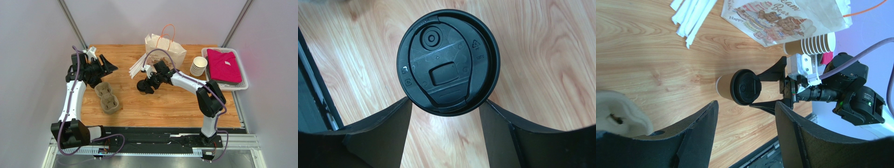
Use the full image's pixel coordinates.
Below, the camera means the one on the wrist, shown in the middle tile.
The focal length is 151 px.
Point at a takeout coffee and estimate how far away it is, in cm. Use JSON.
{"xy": [448, 61], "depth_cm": 11.4}
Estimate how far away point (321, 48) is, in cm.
27.0
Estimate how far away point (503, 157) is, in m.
0.086
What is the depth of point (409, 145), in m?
0.251
